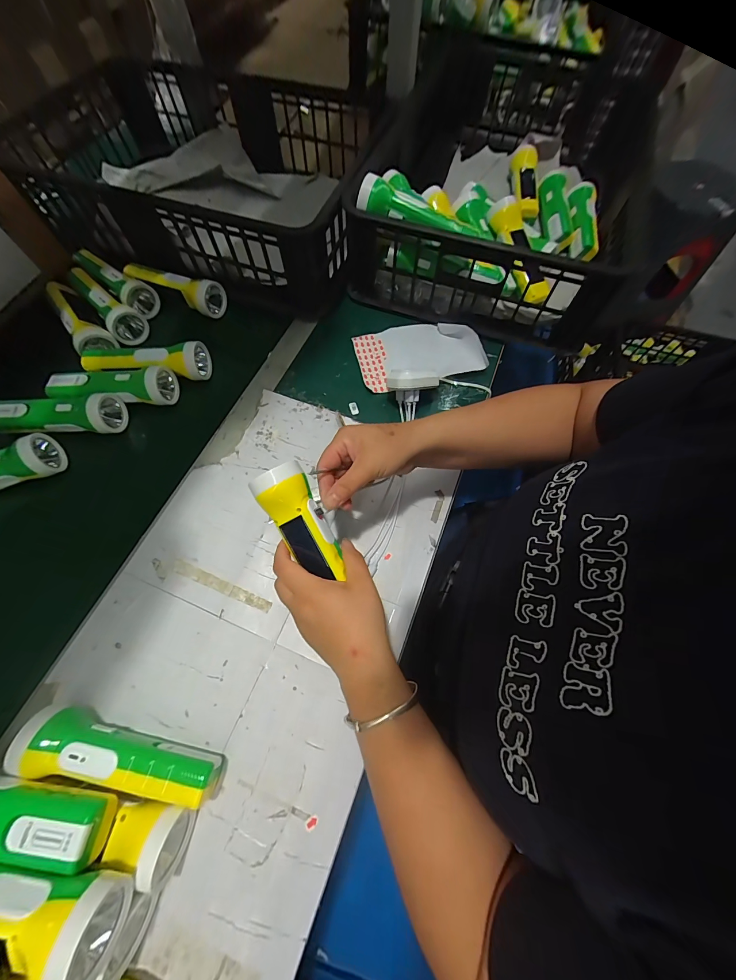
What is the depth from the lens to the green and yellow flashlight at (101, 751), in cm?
29.8
